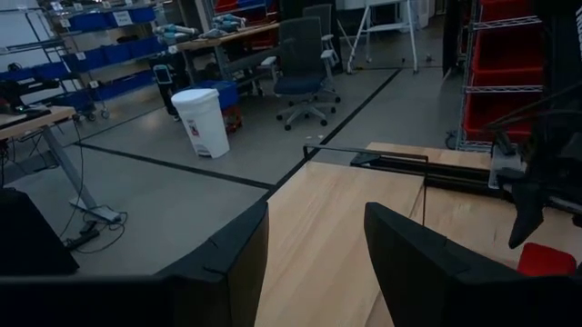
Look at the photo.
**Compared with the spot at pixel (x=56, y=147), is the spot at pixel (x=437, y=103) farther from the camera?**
Yes.

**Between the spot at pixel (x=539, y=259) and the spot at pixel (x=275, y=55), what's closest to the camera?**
The spot at pixel (x=539, y=259).

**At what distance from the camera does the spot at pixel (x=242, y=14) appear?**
4.60 meters.

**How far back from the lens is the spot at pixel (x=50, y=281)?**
0.04 meters.

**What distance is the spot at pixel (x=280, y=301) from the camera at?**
0.28 meters.

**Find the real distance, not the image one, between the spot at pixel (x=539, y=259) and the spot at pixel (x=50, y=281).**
0.45 meters.

